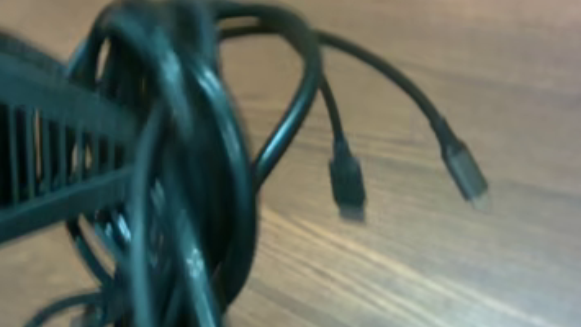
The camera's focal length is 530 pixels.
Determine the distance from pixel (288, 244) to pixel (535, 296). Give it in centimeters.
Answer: roughly 20.4 cm
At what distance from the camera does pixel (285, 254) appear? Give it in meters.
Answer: roughly 0.489 m
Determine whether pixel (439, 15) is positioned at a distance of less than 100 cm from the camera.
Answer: yep
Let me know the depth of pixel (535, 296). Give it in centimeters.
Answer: roughly 42.9 cm
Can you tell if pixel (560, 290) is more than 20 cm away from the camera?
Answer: yep
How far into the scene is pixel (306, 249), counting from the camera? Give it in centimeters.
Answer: roughly 48.7 cm
